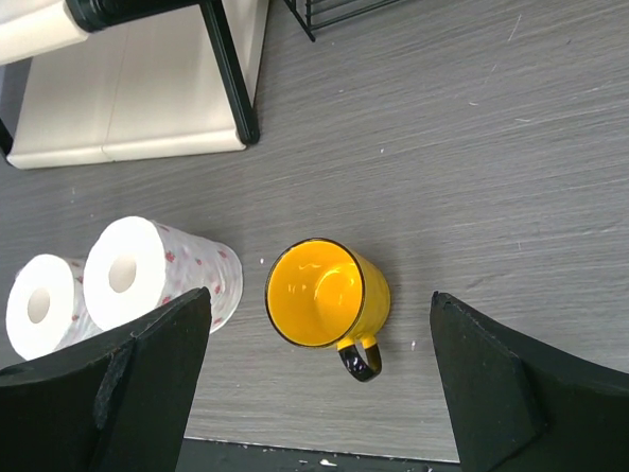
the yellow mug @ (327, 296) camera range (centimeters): 40.2
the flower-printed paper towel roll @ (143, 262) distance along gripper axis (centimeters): 14.8
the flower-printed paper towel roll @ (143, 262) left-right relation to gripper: left
